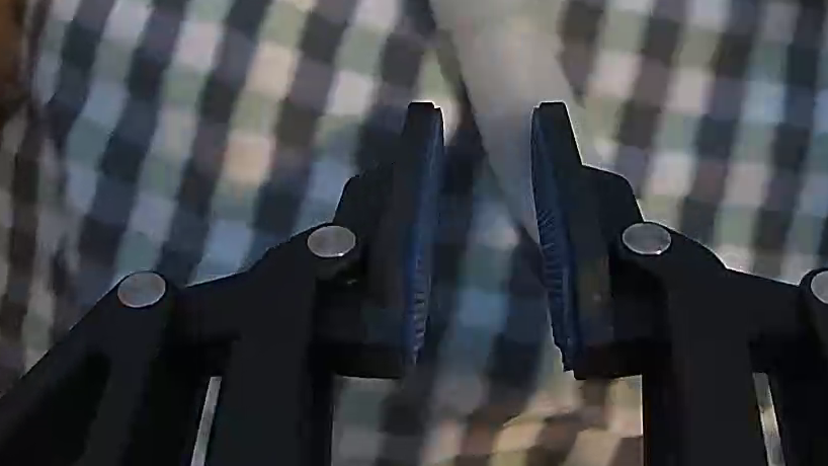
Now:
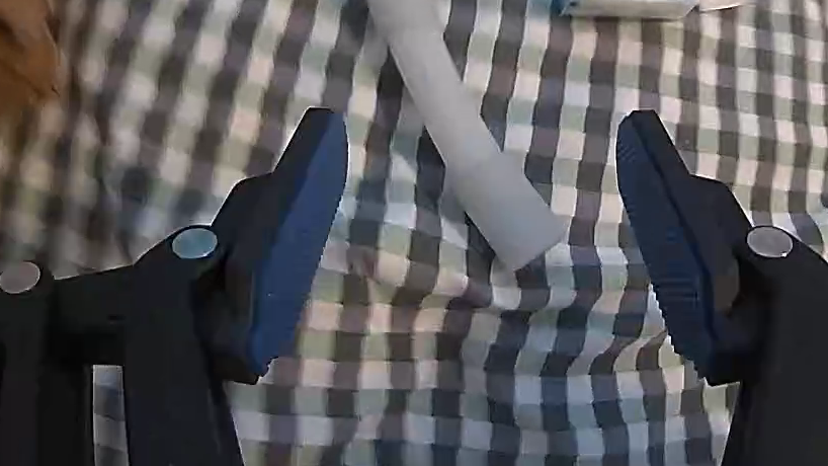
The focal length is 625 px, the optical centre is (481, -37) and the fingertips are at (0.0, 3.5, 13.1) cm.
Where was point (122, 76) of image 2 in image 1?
[83, 82]
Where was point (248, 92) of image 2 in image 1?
[255, 106]
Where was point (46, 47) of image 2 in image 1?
out of view
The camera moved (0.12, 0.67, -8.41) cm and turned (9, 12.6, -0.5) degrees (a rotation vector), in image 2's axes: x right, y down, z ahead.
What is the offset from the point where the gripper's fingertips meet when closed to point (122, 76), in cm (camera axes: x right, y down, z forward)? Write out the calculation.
Same point in image 1: (83, 82)
Lens distortion: significant, but it mostly cancels in the depth
Without the rotation = (83, 82) rotated by (-9, -12.6, 0.5) degrees = (-177, 219)
Parallax in x = -177 - 122 = -299 px
Pixels from centre = -177 - 481 = -658 px
Depth = (focal length · move right - pixels from centre · move ahead) / parallax = (625 · 0.12 - (-658) · (-8.41)) / (-299) = (75 - 5533.78) / (-299) = -5458.78 / (-299) = 18.3 cm
Right of the camera ≈ -12.1 cm
Down from the camera ≈ 3.8 cm
Offset = (right, down, depth) - fingertips = (-12.1, 3.8, 18.3) - (0.0, 3.5, 13.1) = (-12.1, 0.3, 5.2) cm
Between the fingers? no
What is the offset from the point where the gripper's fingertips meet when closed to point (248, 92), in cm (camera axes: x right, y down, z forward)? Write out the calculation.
Same point in image 1: (255, 106)
Lens distortion: significant, but it mostly cancels in the depth
Without the rotation = (255, 106) rotated by (-9, -12.6, 0.5) degrees = (63, 236)
Parallax in x = 63 - 248 = -185 px
Pixels from centre = 63 - 481 = -418 px
Depth = (focal length · move right - pixels from centre · move ahead) / parallax = (625 · 0.12 - (-418) · (-8.41)) / (-185) = (75 - 3515.38) / (-185) = -3440.38 / (-185) = 18.6 cm
Right of the camera ≈ -7.4 cm
Down from the camera ≈ 4.1 cm
Offset = (right, down, depth) - fingertips = (-7.4, 4.1, 18.6) - (0.0, 3.5, 13.1) = (-7.4, 0.6, 5.5) cm
Between the fingers? no
